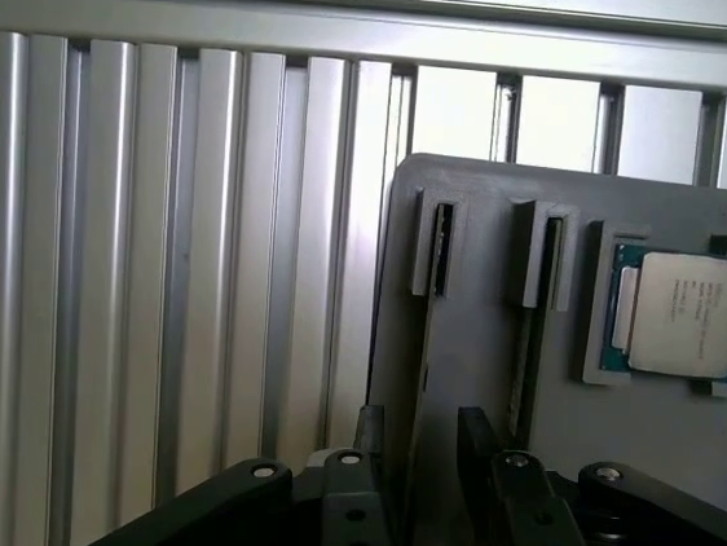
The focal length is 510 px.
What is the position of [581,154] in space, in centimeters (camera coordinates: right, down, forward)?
(8.3, -4.5, 19.0)

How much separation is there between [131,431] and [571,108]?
0.685 ft

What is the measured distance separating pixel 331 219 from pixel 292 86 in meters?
0.053

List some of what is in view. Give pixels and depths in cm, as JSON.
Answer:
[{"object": "CPU", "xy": [686, 312], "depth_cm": 17.2}, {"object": "grey holder", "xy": [485, 348], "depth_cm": 18.7}, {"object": "ram", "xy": [443, 251], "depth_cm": 16.9}]

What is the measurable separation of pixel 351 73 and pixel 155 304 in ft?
0.377

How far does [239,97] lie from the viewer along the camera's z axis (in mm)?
193

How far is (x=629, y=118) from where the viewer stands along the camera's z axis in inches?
7.47

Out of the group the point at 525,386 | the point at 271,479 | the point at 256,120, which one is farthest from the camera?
the point at 256,120

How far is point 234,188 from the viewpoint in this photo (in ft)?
0.640

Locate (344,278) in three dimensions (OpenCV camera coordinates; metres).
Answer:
(-0.007, 0.002, 0.193)

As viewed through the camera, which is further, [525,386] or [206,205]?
[206,205]

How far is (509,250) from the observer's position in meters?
0.186

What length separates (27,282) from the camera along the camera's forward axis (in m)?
0.196

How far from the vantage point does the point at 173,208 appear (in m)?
0.196

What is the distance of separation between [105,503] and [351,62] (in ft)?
0.636

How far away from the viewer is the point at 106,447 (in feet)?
0.647

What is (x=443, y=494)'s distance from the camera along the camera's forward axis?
0.190m

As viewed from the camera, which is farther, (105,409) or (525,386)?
(105,409)
